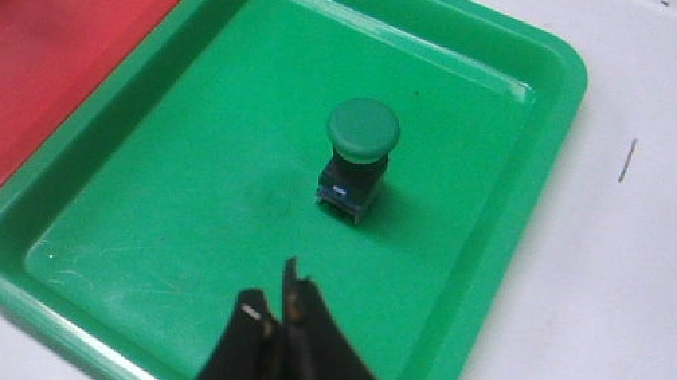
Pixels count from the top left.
What's the minimum gripper opening that fits around the green cap at pixel (362, 125)? Report lengths in metres. Reply in plain English.
Answer:
I'd say 0.036 meters.
